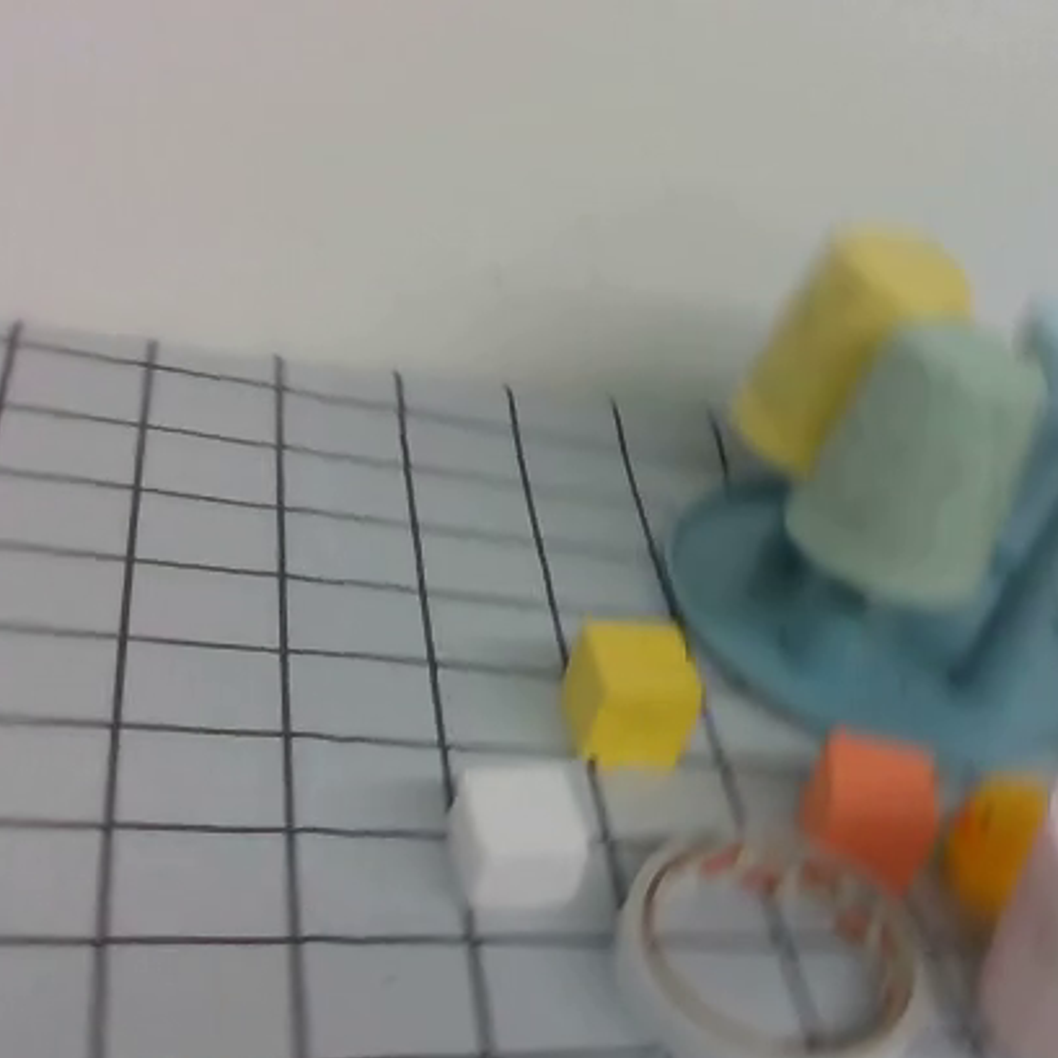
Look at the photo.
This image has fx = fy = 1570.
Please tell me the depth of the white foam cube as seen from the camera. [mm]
About 447 mm.
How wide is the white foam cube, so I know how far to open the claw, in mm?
About 40 mm, judging by the image.
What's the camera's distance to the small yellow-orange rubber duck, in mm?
505 mm, roughly.
